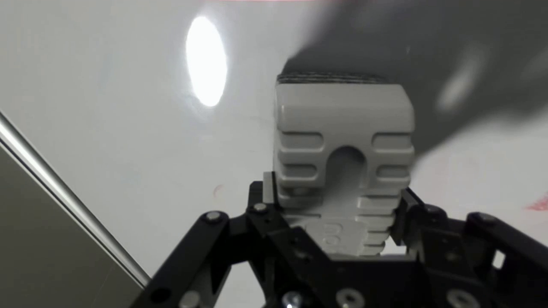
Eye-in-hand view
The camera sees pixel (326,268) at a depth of 8.7 cm.
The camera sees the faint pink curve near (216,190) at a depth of 25.0 cm.
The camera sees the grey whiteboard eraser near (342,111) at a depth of 12.1 cm.
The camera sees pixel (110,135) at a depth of 22.3 cm.
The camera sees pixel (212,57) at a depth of 16.8 cm.
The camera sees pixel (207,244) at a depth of 10.1 cm.
